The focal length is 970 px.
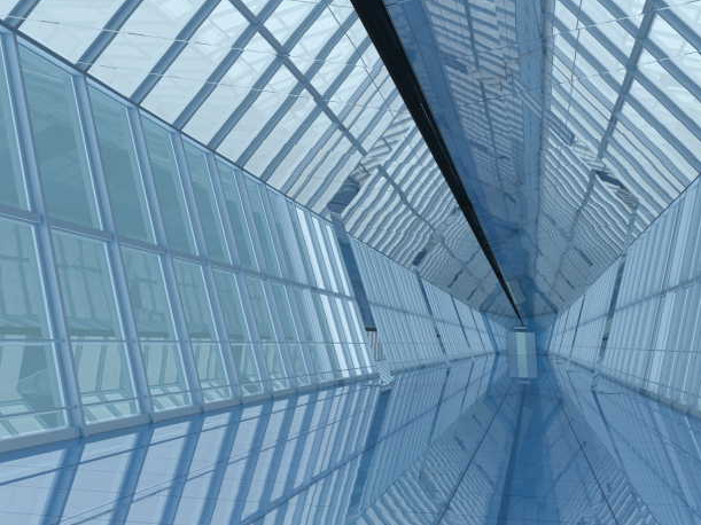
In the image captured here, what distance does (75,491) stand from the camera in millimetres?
6931

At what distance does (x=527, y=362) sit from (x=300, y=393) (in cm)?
4176

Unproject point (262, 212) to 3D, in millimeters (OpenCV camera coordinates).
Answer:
(-3415, -1941, 38205)

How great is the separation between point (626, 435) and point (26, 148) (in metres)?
7.85

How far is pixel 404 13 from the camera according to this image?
785cm

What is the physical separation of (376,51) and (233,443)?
166 inches

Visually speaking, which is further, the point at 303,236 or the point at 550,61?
the point at 303,236

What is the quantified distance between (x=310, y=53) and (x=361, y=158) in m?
6.52

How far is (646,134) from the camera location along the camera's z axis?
15.5m

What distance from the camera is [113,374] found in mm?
31703

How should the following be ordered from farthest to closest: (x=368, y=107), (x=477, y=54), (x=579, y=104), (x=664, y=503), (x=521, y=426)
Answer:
(x=521, y=426) → (x=579, y=104) → (x=368, y=107) → (x=477, y=54) → (x=664, y=503)

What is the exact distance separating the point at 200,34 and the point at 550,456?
5.22 metres

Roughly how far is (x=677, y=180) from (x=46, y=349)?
70.6 feet

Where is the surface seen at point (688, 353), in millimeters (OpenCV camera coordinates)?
(6034, 1473, 19076)

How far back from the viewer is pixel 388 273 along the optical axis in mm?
42440

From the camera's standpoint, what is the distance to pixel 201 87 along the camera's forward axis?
12.4 m

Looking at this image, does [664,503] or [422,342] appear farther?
[422,342]

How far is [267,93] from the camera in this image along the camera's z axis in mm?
11967

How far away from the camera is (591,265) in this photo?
1721 inches

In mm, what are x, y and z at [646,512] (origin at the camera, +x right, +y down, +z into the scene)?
(1839, 1497, 6917)

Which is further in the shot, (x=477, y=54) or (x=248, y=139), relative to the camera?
(x=248, y=139)

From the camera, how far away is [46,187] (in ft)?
118

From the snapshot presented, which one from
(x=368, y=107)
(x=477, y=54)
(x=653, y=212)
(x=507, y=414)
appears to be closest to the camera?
(x=477, y=54)
